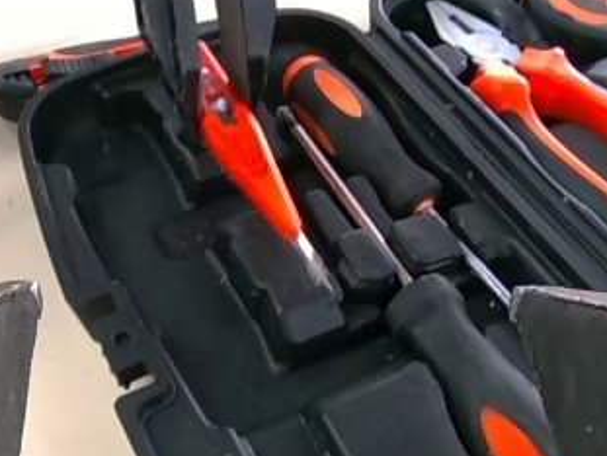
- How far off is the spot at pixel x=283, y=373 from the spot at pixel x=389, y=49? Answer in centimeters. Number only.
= 13.3
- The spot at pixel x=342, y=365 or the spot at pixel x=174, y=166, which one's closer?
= spot at pixel x=342, y=365
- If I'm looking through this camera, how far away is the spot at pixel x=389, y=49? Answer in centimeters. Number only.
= 29.1
